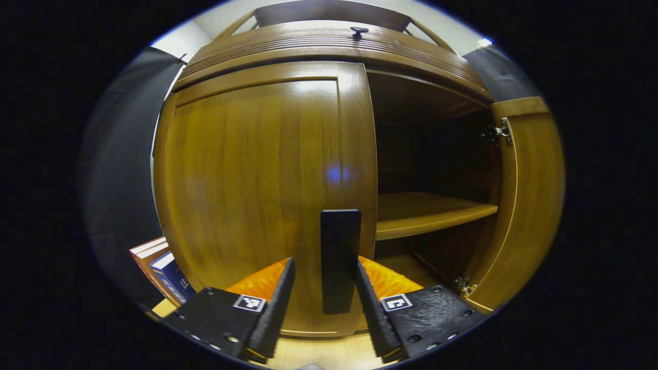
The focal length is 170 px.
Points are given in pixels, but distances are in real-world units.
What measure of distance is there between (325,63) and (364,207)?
169mm

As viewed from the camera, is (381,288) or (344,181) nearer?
(381,288)

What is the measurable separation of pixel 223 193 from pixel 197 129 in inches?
3.35

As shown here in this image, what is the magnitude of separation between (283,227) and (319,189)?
52mm

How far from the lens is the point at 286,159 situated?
13.4 centimetres

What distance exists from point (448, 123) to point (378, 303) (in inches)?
16.64

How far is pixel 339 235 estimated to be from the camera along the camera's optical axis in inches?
4.81

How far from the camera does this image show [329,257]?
0.123m

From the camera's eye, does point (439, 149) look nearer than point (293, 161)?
No

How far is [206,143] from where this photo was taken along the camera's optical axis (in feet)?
0.412

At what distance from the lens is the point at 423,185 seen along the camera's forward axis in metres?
0.434

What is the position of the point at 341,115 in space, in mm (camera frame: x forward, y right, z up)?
(133, 12, 70)

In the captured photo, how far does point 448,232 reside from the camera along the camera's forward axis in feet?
1.049

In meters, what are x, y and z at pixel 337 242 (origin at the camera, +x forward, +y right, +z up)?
(0.123, 0.007, -0.051)

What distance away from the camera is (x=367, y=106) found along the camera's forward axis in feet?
0.436

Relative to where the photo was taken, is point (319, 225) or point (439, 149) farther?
point (439, 149)

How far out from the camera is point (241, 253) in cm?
14.2
